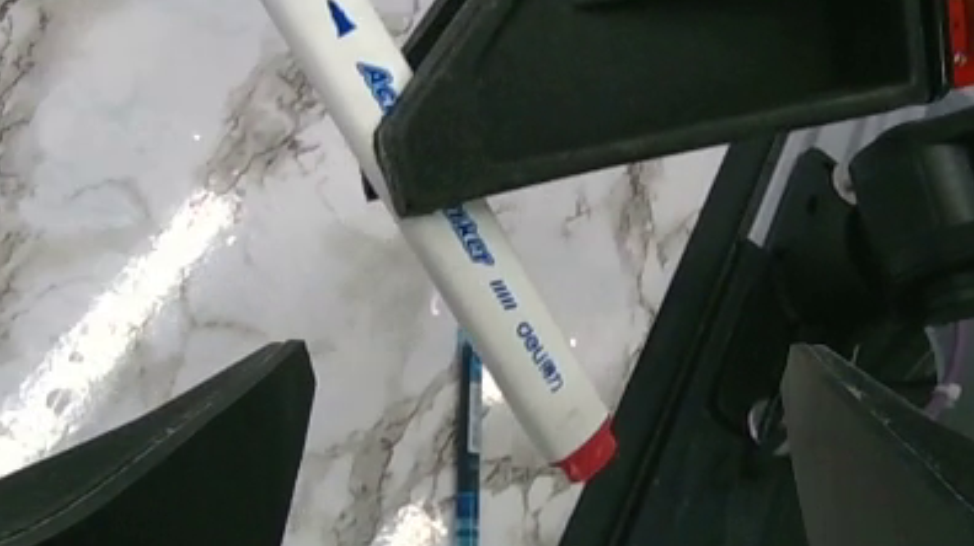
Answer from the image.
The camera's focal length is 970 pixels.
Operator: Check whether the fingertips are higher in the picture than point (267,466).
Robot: yes
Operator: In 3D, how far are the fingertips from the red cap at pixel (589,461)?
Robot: 1.6 centimeters
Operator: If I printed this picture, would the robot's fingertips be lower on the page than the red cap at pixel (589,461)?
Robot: no
